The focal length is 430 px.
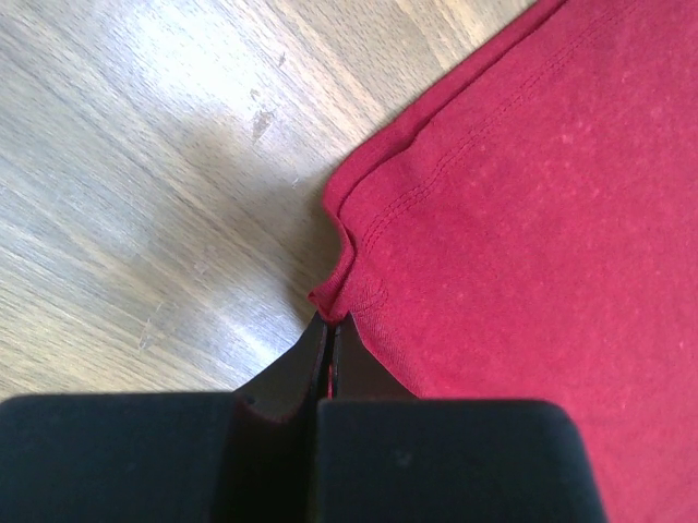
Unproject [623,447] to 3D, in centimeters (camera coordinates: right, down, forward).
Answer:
(19.7, 13.1, 30.6)

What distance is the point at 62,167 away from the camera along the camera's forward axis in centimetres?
15.0

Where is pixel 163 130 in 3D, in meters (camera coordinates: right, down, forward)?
(-0.070, -0.051, 0.157)

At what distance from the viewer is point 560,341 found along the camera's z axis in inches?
9.91

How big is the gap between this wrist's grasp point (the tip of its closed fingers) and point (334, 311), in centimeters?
2.2

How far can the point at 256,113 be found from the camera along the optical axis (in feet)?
0.545

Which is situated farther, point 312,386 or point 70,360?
point 70,360

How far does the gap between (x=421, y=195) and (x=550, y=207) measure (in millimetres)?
77

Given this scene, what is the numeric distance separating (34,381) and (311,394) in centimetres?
14.9

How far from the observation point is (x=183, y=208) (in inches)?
6.60

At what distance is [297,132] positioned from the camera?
6.81 inches

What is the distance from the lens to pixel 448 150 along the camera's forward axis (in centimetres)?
19.2

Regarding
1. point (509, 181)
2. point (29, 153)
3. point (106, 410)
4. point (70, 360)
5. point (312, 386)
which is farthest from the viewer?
point (509, 181)

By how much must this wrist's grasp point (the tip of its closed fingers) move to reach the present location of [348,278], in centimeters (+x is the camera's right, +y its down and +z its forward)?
(0.5, -1.4, 3.0)

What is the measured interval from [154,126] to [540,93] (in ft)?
0.558

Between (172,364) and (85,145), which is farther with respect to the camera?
(172,364)

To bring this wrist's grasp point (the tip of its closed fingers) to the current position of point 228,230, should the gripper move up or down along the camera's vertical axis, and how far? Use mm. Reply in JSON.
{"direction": "up", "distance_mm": 34}

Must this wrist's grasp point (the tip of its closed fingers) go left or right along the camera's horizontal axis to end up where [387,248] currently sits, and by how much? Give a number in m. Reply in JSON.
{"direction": "right", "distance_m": 0.023}

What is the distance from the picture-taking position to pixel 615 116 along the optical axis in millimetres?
215

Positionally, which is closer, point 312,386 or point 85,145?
point 312,386

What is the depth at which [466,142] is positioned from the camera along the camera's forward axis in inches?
7.63

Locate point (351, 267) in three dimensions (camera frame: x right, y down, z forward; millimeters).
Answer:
(0, 0, 182)

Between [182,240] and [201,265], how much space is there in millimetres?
13

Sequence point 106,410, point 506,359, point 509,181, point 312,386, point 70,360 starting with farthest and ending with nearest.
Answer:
1. point 506,359
2. point 509,181
3. point 70,360
4. point 312,386
5. point 106,410

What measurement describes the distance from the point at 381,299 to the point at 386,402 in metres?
0.167

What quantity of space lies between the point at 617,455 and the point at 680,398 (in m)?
0.063

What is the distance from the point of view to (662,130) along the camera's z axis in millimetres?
229
